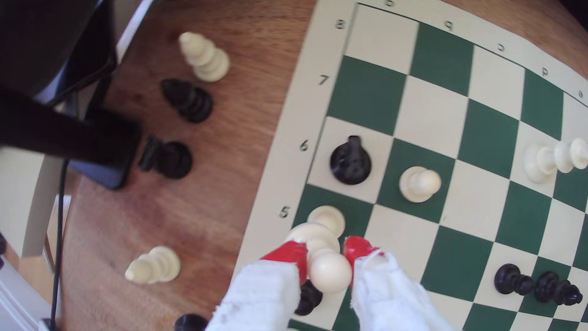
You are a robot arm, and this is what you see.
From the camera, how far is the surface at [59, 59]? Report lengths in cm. 20.0 cm, roughly.
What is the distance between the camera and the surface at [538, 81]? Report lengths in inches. 7.6 in from the camera.
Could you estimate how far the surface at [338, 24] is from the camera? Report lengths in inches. Roughly 7.9 in.
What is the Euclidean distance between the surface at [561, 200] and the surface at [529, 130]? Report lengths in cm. Approximately 5.1 cm.
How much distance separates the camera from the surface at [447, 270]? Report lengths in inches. Its depth is about 7.5 in.
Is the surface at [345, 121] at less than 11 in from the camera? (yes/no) Yes
